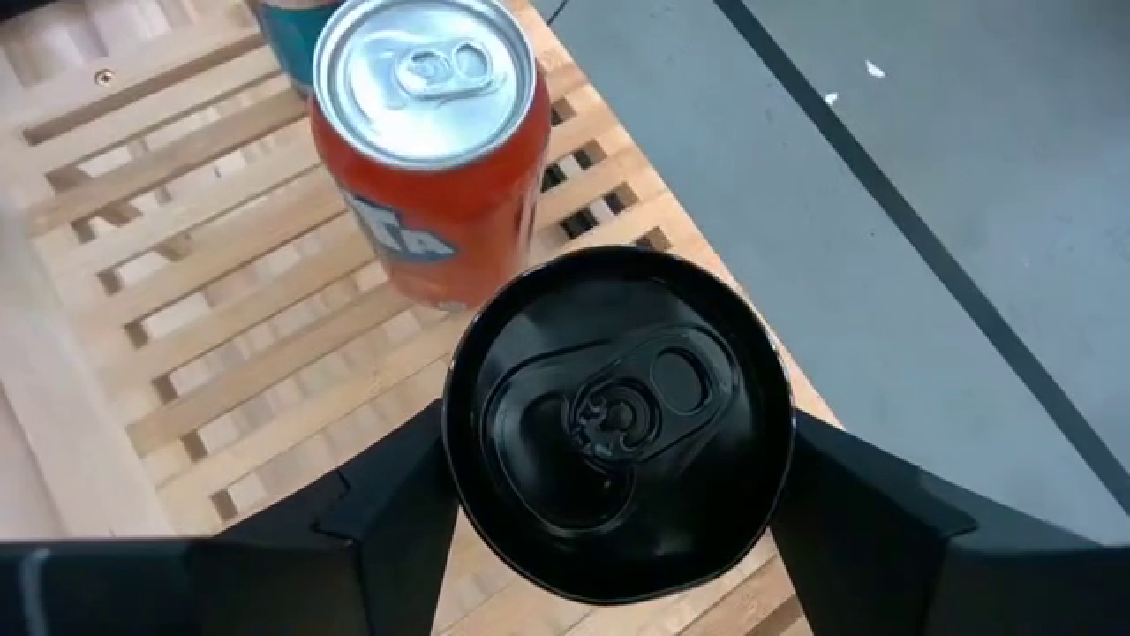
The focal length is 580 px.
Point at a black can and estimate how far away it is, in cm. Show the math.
Position in the image: (618, 398)
Endpoints: (563, 256), (674, 590)
Apparent size = √((674 − 563)² + (590 − 256)²) = 352 px
Real size ≈ 5.5 cm
Distance from the camera = focal length × real size ÷ apparent size = 580 × 5.5 ÷ 352 = 9.1 cm
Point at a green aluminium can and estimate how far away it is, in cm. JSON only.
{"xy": [292, 41], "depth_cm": 22.4}
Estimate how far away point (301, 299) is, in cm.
24.7
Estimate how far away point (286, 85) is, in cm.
27.2
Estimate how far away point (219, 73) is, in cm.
26.9
